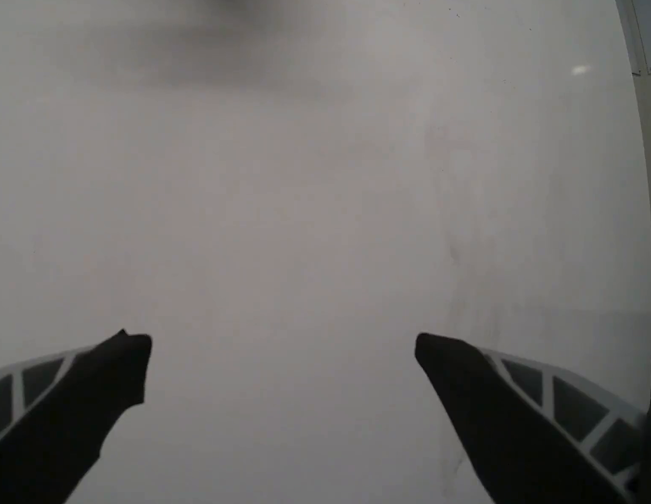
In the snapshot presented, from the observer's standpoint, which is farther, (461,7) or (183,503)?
(461,7)

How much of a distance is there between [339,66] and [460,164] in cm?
17.3

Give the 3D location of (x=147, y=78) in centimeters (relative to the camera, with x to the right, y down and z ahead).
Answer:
(-11.4, -11.3, 24.9)

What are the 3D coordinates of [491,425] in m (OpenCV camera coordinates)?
(0.034, 0.035, 0.083)

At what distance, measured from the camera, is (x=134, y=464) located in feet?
0.802

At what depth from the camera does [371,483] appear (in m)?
0.361

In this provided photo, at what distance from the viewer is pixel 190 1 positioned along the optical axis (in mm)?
265

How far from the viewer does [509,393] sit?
0.079 metres

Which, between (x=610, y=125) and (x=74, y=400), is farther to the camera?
(x=610, y=125)

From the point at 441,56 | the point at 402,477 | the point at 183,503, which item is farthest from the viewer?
the point at 441,56

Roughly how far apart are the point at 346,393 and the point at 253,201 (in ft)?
0.578

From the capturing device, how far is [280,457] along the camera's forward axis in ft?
1.011

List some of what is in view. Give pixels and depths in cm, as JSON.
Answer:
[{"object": "whiteboard", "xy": [213, 195], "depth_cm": 27.7}]

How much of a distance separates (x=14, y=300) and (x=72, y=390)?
0.178 meters

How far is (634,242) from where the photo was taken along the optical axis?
2.452 ft

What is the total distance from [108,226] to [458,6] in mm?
434

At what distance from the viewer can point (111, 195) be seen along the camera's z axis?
238 mm

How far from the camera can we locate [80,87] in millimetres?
225
